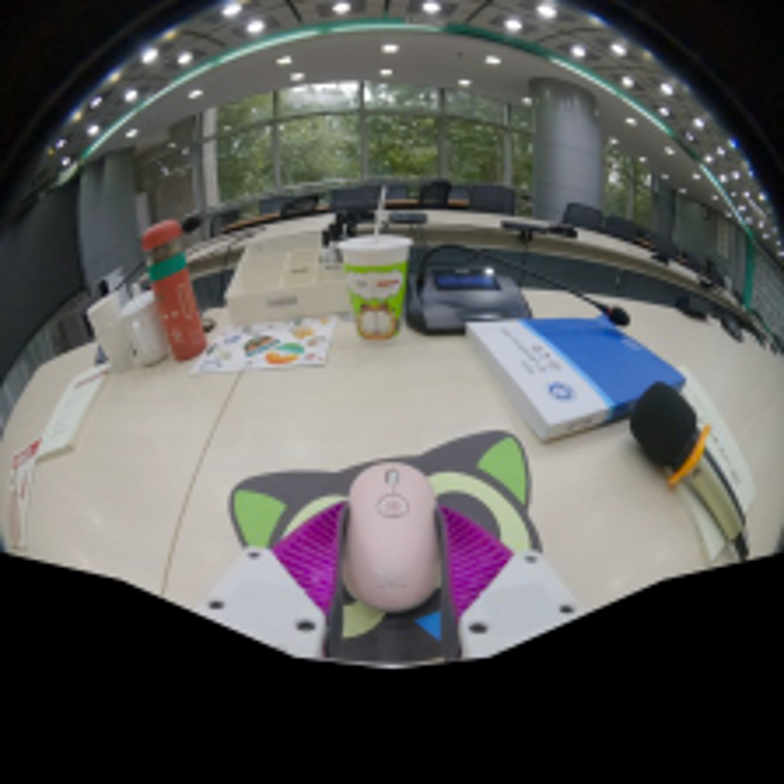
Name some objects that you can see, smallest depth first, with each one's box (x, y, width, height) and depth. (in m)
1. cat-shaped mouse pad: [231, 430, 311, 235]; 0.235 m
2. red bottle: [144, 220, 62, 140]; 0.292 m
3. blue and white book: [466, 315, 220, 126]; 0.299 m
4. green paper cup: [340, 234, 73, 109]; 0.334 m
5. white cup: [122, 290, 46, 74]; 0.353 m
6. black conference microphone: [480, 252, 150, 74]; 0.377 m
7. colorful sticker sheet: [192, 315, 144, 59]; 0.423 m
8. beige box: [228, 248, 122, 78]; 0.478 m
9. black office chair: [280, 196, 38, 24]; 2.269 m
10. black office chair: [420, 182, 32, 28]; 2.319 m
11. black office chair: [564, 203, 38, 28]; 2.457 m
12. black office chair: [469, 186, 45, 28]; 2.467 m
13. black office chair: [606, 217, 34, 25]; 2.814 m
14. black office chair: [210, 210, 32, 28]; 3.570 m

